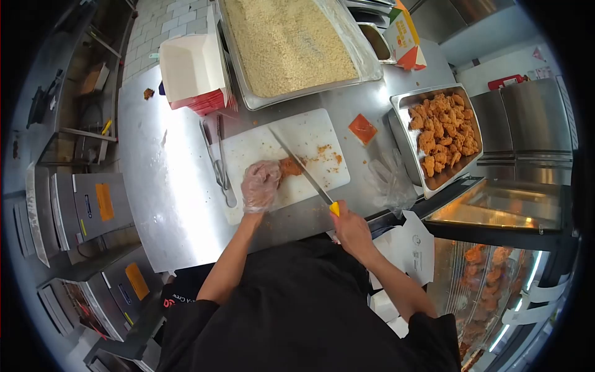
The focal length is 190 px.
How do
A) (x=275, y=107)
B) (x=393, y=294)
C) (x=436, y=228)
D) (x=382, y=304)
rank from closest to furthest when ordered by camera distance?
(x=393, y=294) < (x=436, y=228) < (x=275, y=107) < (x=382, y=304)

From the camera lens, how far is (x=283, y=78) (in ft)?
1.361

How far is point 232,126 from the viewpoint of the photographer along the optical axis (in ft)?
1.619

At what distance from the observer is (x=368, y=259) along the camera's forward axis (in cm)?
36.1

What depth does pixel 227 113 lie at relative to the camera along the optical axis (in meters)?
0.477

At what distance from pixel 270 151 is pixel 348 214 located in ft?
0.852

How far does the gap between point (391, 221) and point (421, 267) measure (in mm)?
183

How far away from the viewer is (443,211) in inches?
17.38

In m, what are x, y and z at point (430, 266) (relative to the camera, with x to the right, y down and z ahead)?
(0.390, 0.213, 0.411)

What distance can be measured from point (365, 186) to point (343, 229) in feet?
0.684

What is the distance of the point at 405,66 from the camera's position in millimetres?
456

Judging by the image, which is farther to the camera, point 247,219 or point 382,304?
point 382,304

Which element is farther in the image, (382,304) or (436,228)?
(382,304)

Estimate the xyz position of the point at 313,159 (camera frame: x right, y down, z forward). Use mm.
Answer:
(53, -90, 516)

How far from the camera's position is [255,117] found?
0.500 metres

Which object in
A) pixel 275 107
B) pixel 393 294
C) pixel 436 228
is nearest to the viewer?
pixel 393 294

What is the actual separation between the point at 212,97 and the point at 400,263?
29.24 inches

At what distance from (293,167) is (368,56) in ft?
1.134

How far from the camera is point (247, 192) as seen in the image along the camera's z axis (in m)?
0.435

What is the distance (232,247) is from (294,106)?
0.409 meters

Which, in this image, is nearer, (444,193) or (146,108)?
(146,108)

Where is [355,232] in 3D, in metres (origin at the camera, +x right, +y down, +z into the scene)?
(0.131, 0.085, 0.386)

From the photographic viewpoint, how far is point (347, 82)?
0.355 metres
